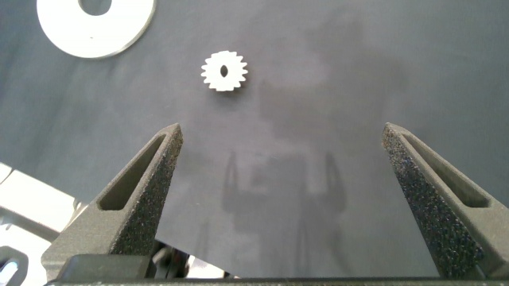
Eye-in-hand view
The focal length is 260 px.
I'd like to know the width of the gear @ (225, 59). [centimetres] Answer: Edge to edge, the gear @ (225, 59) spans 4.3 cm.
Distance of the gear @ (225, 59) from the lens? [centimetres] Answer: Relative to the camera, the gear @ (225, 59) sits at a depth of 26.5 cm.
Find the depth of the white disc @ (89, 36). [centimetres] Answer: The range from the camera to the white disc @ (89, 36) is 29.9 cm.
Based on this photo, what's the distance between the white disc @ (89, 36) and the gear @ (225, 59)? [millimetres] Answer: From the white disc @ (89, 36) to the gear @ (225, 59) it is 171 mm.
